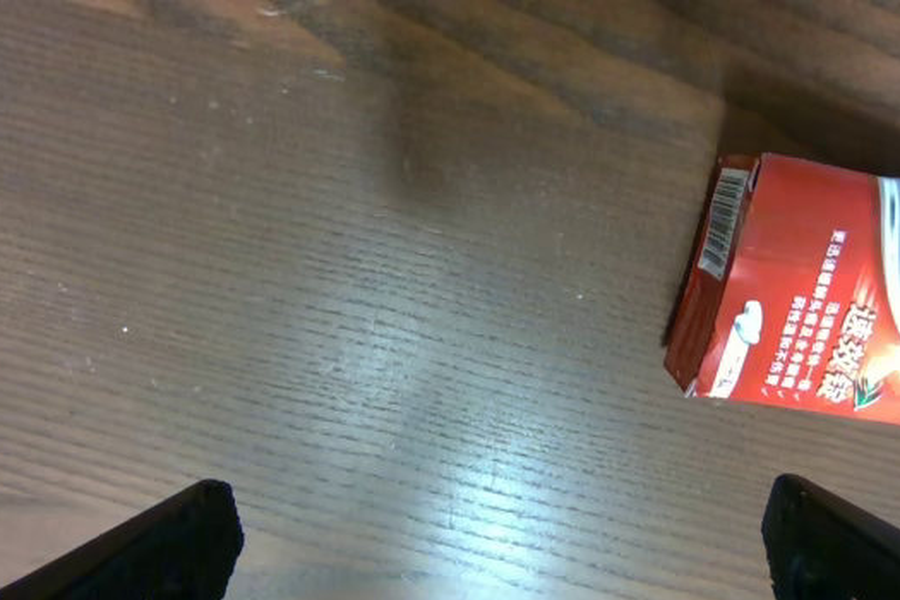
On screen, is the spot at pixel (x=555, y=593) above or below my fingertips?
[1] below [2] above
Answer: 1
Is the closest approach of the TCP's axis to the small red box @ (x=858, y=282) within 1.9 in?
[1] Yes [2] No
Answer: 2
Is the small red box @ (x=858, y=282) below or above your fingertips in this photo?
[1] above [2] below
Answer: 1
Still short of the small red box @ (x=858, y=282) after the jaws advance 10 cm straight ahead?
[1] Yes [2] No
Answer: 2
